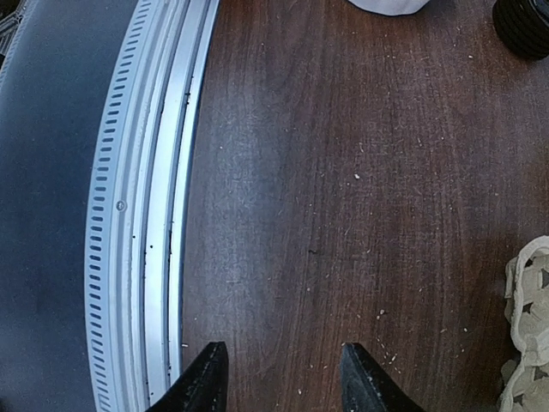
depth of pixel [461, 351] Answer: About 216 mm.
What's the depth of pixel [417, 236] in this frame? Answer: About 235 mm.
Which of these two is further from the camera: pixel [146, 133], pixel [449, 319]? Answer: Pixel [146, 133].
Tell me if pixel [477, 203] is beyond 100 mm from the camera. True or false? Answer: True.
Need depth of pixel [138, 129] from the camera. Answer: About 281 mm.
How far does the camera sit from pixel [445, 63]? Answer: About 245 mm.
